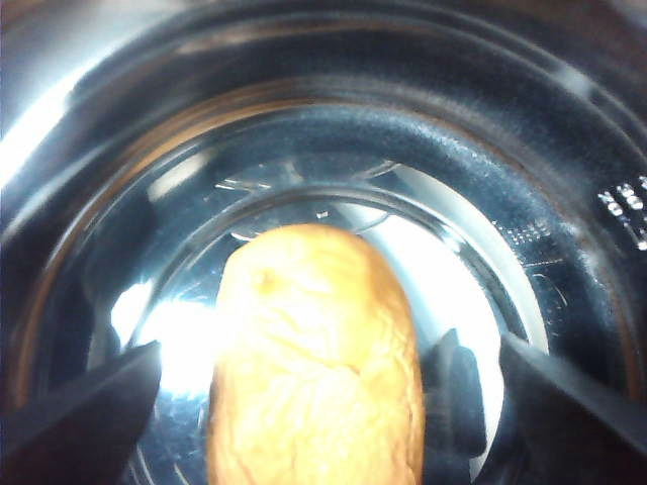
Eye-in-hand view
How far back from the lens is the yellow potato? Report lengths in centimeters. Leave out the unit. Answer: 9.4
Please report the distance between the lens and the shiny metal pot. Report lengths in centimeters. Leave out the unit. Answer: 13.8
